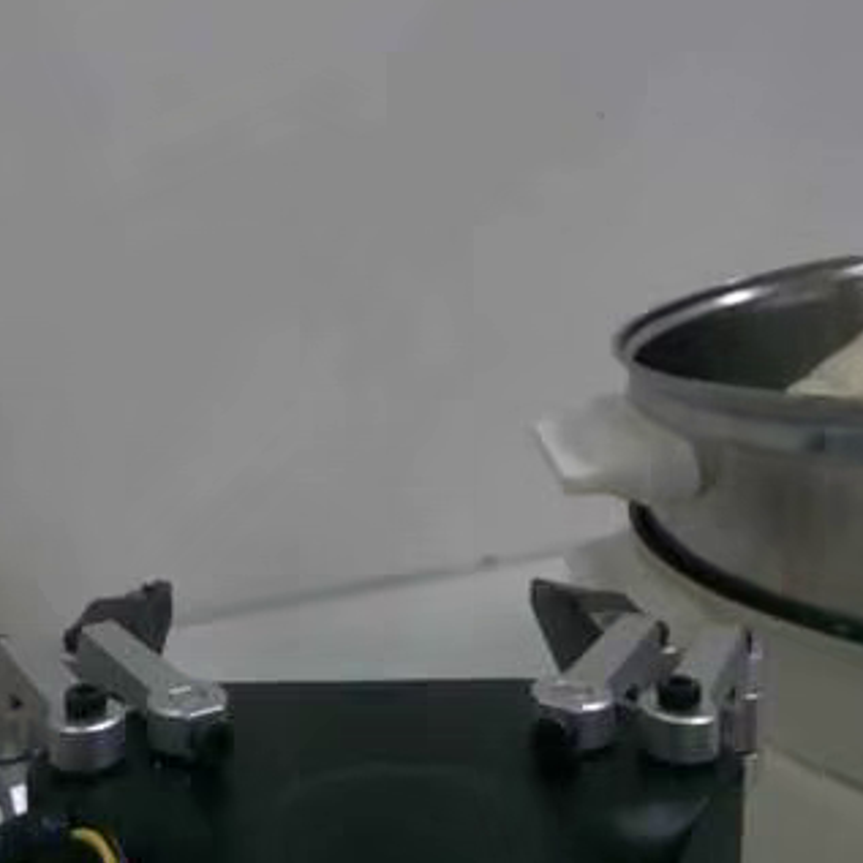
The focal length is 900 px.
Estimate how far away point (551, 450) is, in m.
0.340
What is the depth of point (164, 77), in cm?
64.0
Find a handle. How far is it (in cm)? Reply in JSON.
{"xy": [616, 456], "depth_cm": 31.3}
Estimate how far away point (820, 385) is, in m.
0.391
